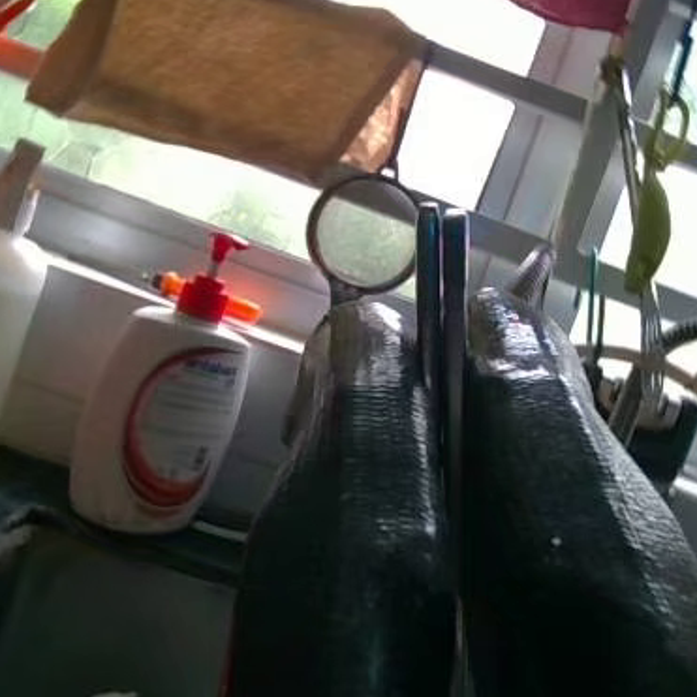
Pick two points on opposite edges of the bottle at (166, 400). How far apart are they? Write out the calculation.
True span: about 19.3 cm
Edges: (114, 528), (234, 238)
Apparent span = sqrt((234 - 114)^2 + (528 - 238)^2) = 314 px
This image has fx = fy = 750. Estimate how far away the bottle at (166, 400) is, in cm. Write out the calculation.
Distance = focal length * true span / apparent span = 750 * 19.3 / 314 = 46.1 cm
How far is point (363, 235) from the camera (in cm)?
52.9
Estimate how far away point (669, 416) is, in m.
0.54
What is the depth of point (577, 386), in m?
0.07
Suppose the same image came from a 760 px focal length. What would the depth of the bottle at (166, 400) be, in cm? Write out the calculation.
Distance = focal length * true span / apparent span = 760 * 19.3 / 314 = 46.7 cm
